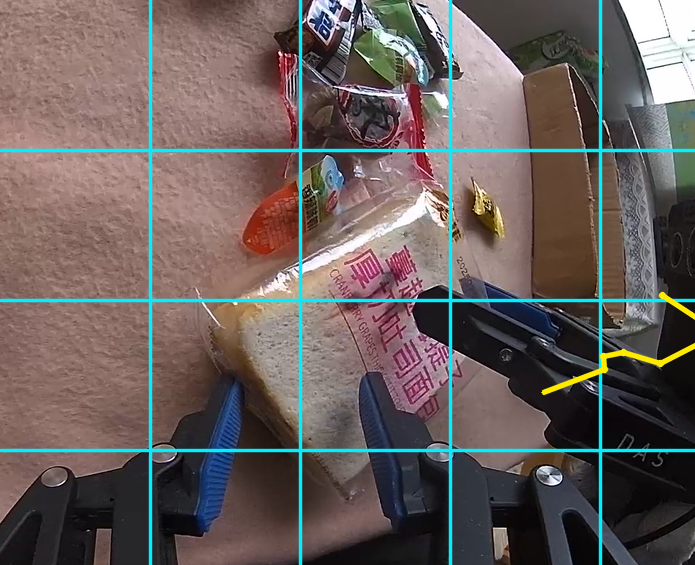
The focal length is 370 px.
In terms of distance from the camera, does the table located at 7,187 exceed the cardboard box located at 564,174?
No
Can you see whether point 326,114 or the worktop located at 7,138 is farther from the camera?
point 326,114
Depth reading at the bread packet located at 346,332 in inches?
5.0
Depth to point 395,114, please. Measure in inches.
6.1
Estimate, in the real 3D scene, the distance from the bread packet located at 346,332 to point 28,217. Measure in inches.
4.5
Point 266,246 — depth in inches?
5.4
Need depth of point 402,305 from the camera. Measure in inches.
5.4
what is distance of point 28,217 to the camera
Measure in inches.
3.4
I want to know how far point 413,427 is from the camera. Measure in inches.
3.6
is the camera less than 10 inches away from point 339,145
Yes
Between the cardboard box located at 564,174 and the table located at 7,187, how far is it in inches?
14.7
